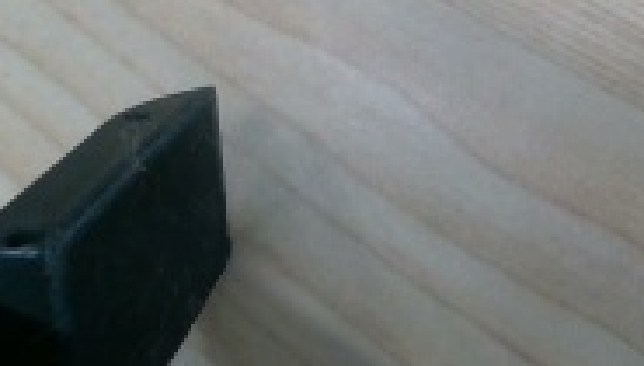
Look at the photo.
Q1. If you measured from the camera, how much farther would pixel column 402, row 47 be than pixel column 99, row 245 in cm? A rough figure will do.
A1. 5 centimetres.

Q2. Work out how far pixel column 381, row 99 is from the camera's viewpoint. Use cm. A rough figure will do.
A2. 11 centimetres.

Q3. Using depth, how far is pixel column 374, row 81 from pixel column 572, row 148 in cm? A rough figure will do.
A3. 3 centimetres.

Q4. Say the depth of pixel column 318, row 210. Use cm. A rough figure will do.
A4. 11 centimetres.

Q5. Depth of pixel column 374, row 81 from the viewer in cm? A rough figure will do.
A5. 11 centimetres.

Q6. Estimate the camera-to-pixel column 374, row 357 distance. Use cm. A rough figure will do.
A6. 10 centimetres.

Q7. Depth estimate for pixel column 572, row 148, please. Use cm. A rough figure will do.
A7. 10 centimetres.

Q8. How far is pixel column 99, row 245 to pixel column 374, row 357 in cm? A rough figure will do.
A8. 4 centimetres.

